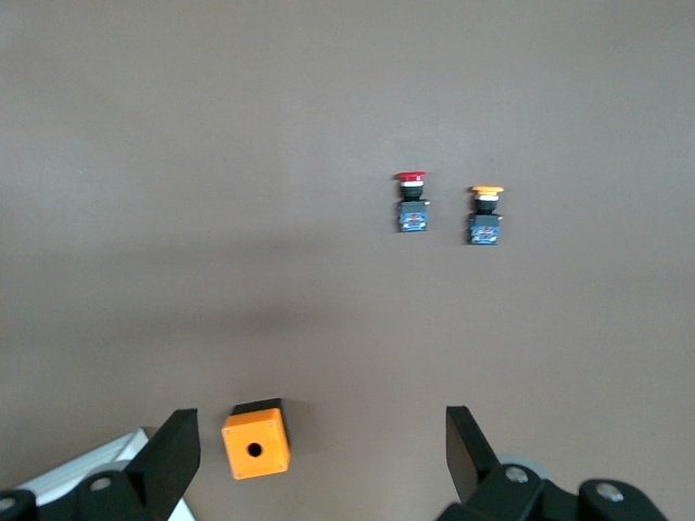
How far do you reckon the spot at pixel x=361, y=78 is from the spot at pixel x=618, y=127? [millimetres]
354 millimetres
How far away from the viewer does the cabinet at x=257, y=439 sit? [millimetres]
556 millimetres
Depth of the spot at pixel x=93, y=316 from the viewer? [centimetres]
59.1 centimetres
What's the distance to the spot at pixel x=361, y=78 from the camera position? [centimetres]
54.8 centimetres
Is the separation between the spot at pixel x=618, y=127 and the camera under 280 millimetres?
no
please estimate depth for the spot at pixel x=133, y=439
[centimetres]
58.4 centimetres
